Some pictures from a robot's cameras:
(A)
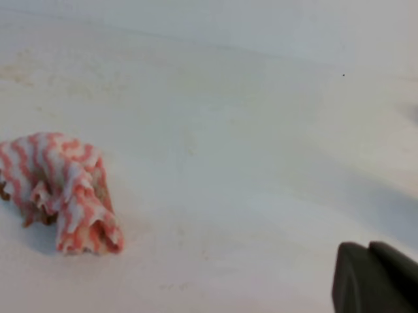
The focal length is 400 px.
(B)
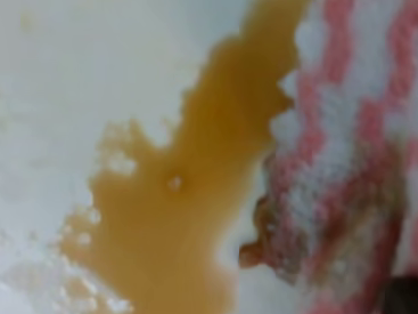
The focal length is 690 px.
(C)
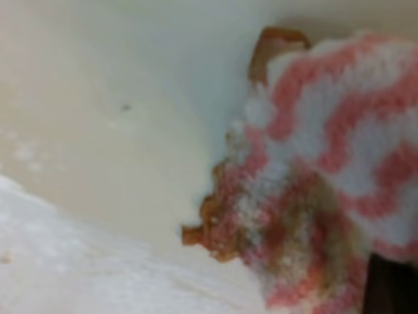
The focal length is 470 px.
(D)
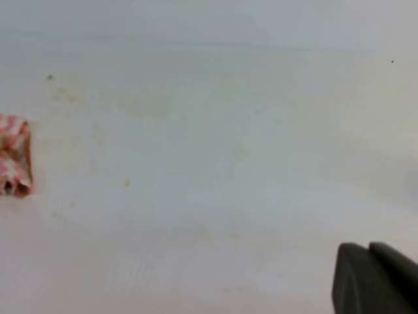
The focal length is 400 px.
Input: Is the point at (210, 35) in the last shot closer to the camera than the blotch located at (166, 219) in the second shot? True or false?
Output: False.
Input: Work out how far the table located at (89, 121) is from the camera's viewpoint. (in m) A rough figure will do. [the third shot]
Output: About 0.13 m.
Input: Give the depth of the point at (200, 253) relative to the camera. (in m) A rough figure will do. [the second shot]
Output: About 0.16 m.
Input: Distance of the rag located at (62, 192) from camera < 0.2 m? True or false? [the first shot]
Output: False.
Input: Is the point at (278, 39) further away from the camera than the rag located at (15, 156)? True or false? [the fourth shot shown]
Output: True.
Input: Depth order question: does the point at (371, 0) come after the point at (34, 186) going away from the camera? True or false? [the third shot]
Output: False.
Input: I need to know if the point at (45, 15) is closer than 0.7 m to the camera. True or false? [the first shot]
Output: True.
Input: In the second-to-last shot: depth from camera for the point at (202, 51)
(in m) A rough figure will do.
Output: About 0.12 m.
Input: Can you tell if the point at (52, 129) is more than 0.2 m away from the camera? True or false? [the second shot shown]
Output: False.
